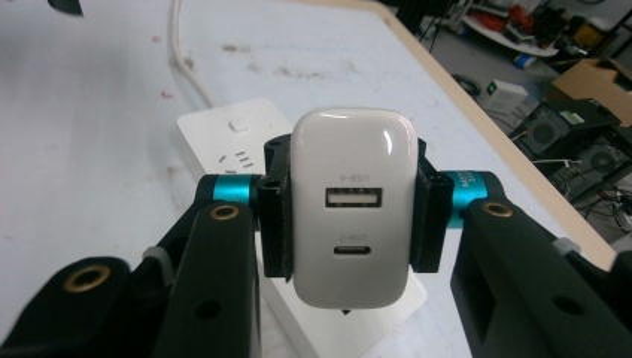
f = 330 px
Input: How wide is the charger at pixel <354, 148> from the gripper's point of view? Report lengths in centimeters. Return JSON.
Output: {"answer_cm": 3.0}
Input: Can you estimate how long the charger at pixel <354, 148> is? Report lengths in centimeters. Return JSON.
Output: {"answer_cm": 5.4}
